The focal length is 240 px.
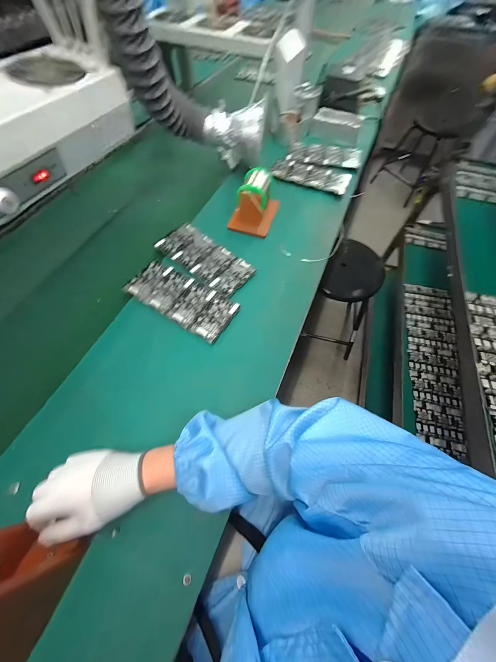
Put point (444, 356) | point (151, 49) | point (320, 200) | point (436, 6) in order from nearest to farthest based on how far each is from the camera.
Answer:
point (151, 49)
point (320, 200)
point (444, 356)
point (436, 6)

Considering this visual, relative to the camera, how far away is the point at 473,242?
2.614 ft

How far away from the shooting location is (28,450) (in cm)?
36.7

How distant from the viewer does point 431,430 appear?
698mm

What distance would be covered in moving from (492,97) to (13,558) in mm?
1459

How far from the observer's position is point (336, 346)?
1.275 metres

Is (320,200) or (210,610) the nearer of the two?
(210,610)

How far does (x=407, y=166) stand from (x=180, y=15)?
179.2 cm

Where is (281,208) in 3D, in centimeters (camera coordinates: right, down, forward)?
(8.9, -32.2, 64.5)

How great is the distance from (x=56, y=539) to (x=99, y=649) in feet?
0.399

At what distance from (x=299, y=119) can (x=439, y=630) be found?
1024 mm

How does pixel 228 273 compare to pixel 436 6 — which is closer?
pixel 228 273

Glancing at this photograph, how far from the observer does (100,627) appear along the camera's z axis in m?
0.275

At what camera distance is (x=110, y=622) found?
0.279 metres

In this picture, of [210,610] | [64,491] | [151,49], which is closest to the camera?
[64,491]

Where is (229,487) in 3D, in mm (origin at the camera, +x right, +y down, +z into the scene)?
(-24, 196, 307)

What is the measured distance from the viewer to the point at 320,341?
119.6cm

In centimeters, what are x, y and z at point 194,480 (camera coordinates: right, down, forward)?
(-6.9, 19.2, 31.4)

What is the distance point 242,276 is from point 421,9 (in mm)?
2404

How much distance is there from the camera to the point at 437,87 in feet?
5.476

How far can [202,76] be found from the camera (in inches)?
45.49

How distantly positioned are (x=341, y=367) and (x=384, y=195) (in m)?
1.413

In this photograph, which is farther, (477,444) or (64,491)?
(477,444)
